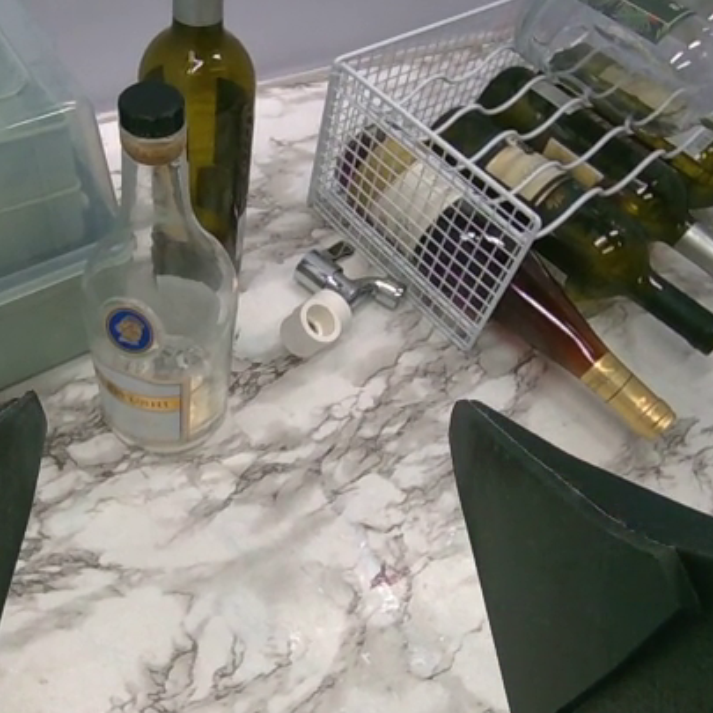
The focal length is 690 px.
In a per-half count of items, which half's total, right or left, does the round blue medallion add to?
Left
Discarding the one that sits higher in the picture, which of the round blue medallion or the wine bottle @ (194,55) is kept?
The round blue medallion
